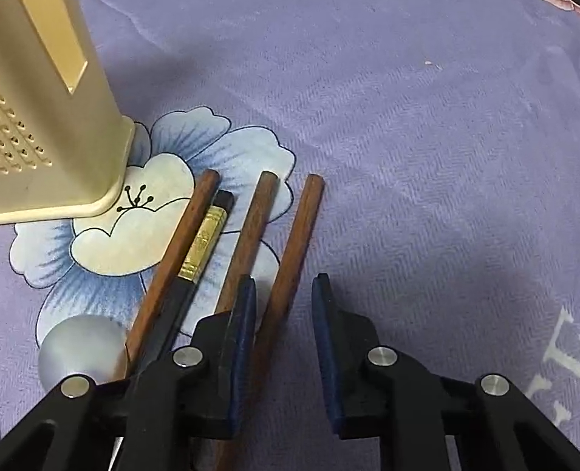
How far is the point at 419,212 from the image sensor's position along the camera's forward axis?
0.142m

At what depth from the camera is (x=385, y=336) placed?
0.394 ft

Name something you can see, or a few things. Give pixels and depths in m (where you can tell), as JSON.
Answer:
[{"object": "silver spoon", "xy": [81, 346], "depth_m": 0.126}, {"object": "gold band", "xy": [206, 243]}, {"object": "outermost brown chopstick", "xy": [291, 264], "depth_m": 0.136}, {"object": "purple flowered cloth", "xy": [403, 88], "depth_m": 0.178}]

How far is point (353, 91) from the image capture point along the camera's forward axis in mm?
180

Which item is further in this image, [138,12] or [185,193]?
[138,12]

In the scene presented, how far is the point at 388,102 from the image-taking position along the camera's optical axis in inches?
6.82

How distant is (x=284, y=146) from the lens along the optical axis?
0.167m

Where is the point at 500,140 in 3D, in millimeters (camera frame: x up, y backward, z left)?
(43, -155, -102)

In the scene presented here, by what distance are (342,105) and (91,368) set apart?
16.3cm

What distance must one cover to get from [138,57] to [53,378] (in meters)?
0.205

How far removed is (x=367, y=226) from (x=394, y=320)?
3.9 centimetres

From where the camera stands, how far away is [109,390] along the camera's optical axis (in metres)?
0.071

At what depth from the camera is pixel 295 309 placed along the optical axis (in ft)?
0.426

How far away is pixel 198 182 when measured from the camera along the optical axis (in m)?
0.159

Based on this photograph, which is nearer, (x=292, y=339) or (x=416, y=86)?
(x=292, y=339)

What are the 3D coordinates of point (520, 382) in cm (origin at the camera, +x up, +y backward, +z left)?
(-5.2, -10.2, -7.7)

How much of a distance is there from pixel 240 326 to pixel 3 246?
0.147 m

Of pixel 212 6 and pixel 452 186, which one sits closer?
pixel 452 186
